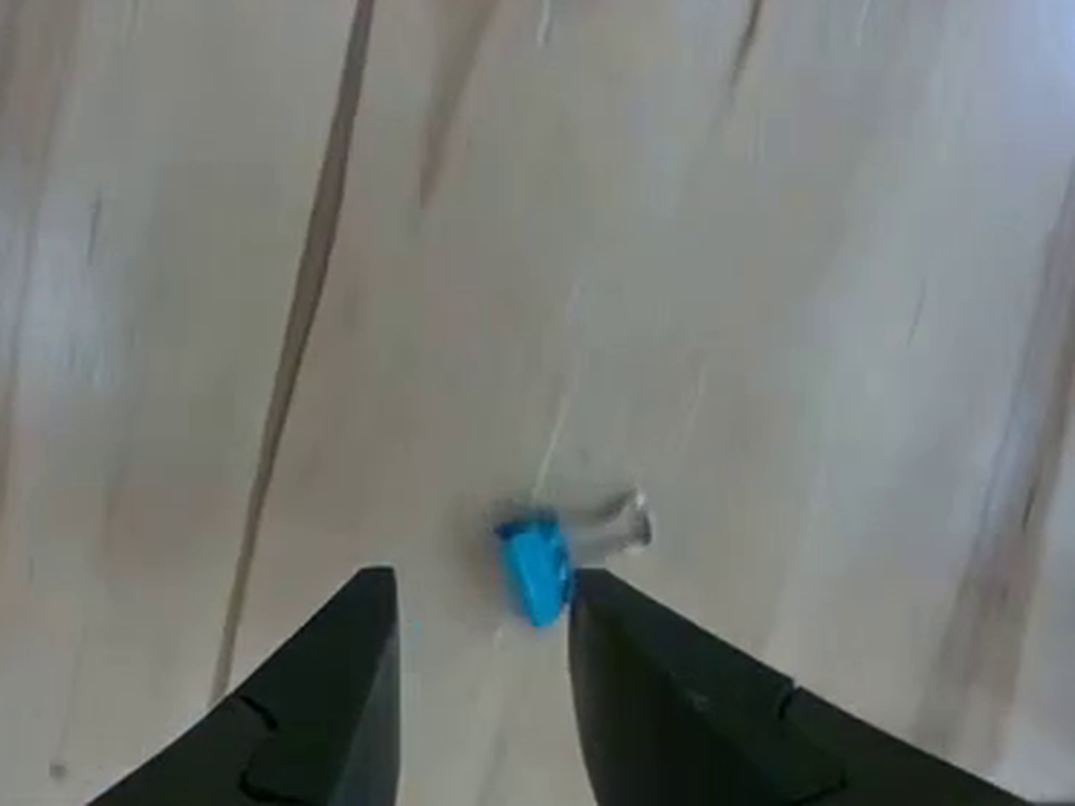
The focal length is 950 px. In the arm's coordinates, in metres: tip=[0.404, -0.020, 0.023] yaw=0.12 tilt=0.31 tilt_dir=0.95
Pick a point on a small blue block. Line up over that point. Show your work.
Small blue block: at (540, 566)
Spot straight below the gripper: (448, 547)
Error right in the picture: about 0.013 m
Error up in the picture: about -0.003 m
Picture right, in the arm's axes = (cos(yaw), sin(yaw)) = (cos(0.12), sin(0.12)) = (0.993, 0.120)
Picture up, in the arm's axes = (-sin(yaw), cos(yaw)) = (-0.120, 0.993)
Move = error right * picture right + error up * picture up = 0.013 * (0.993, 0.120) + (-0.003) * (-0.120, 0.993) = (0.013, -0.001) m
Target = tip + move = (0.404, -0.020) + (0.013, -0.001) = (0.417, -0.021) m
Distance to move = sqrt(0.013^2 + (-0.001)^2) = 0.013 m
Lined up before the move (within 0.02 m)? 0.013 < 0.02, so yes
